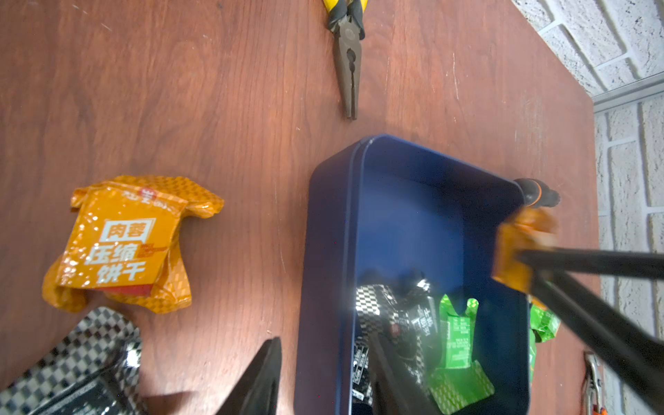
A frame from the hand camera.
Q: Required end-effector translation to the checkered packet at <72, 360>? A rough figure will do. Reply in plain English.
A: Looks like 0.11 meters to the left, 0.01 meters down and 0.00 meters back.
